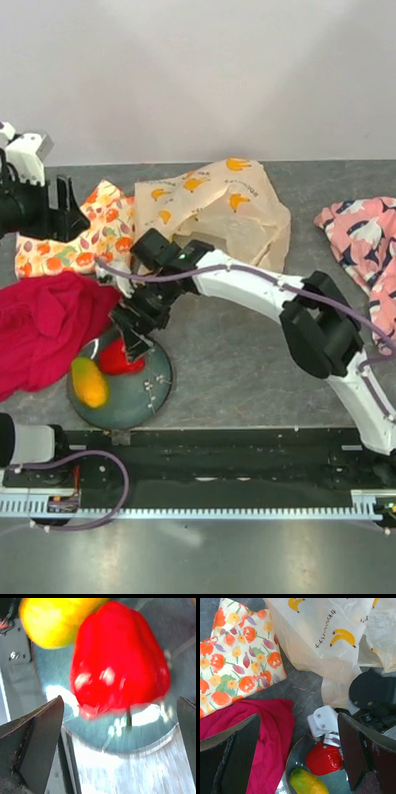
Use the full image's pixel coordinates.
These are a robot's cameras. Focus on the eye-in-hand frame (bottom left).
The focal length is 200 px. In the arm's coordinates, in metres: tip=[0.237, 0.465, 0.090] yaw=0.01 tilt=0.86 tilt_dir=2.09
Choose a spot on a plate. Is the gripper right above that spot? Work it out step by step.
Plate: at (172, 599)
Where the gripper would land: (120, 702)
Gap right in the image ≈ 0.026 m
Gap up in the image ≈ 0.078 m
Image right, in the arm's axes = (cos(yaw), sin(yaw)) = (cos(0.01), sin(0.01)) = (1.000, 0.010)
Image up, in the arm's axes = (-sin(yaw), cos(yaw)) = (-0.010, 1.000)
Move = gap right × image right + gap up × image up = 0.026 × (1.000, 0.010) + 0.078 × (-0.010, 1.000) = (0.025, 0.078) m
Target = tip + move = (0.237, 0.465) + (0.025, 0.078) = (0.262, 0.543) m
Distance to move = √(0.025² + 0.078²) = 0.082 m
Lined up (within 0.02 m)? 0.082 ≥ 0.02, so no
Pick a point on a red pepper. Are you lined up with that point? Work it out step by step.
Red pepper: at (116, 661)
Where the gripper would land: (120, 702)
Gap right in the image ≈ 0.002 m
Gap up in the image ≈ 0.031 m
Image right, in the arm's axes = (cos(yaw), sin(yaw)) = (cos(0.01), sin(0.01)) = (1.000, 0.010)
Image up, in the arm's axes = (-sin(yaw), cos(yaw)) = (-0.010, 1.000)
Move = gap right × image right + gap up × image up = 0.002 × (1.000, 0.010) + 0.031 × (-0.010, 1.000) = (0.002, 0.031) m
Target = tip + move = (0.237, 0.465) + (0.002, 0.031) = (0.239, 0.496) m
Distance to move = √(0.002² + 0.031²) = 0.031 m
Lined up (within 0.02 m)? 0.031 ≥ 0.02, so no
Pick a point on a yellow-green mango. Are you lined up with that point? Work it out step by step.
Yellow-green mango: at (67, 599)
Where the gripper would land: (120, 702)
Gap right in the image ≈ -0.051 m
Gap up in the image ≈ 0.080 m
Image right, in the arm's axes = (cos(yaw), sin(yaw)) = (cos(0.01), sin(0.01)) = (1.000, 0.010)
Image up, in the arm's axes = (-sin(yaw), cos(yaw)) = (-0.010, 1.000)
Move = gap right × image right + gap up × image up = -0.051 × (1.000, 0.010) + 0.080 × (-0.010, 1.000) = (-0.052, 0.079) m
Target = tip + move = (0.237, 0.465) + (-0.052, 0.079) = (0.185, 0.544) m
Distance to move = √((-0.052)² + 0.079²) = 0.095 m
Lined up (within 0.02 m)? 0.095 ≥ 0.02, so no
